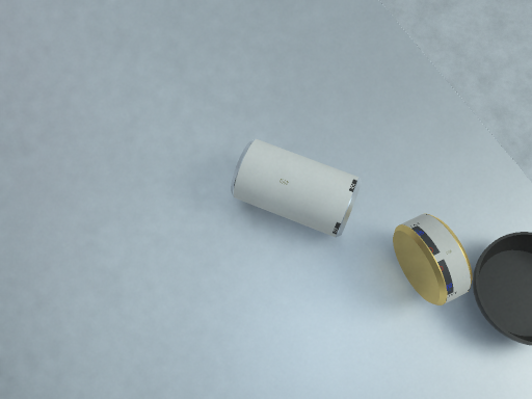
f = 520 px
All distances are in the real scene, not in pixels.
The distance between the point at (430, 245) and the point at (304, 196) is 12 cm.
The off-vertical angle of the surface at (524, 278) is 90 degrees.
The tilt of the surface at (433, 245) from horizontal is 8 degrees.
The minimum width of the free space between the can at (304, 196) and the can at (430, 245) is 5 cm.
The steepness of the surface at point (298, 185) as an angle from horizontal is 16 degrees.
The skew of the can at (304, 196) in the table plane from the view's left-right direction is 23 degrees.
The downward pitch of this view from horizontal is 70 degrees.
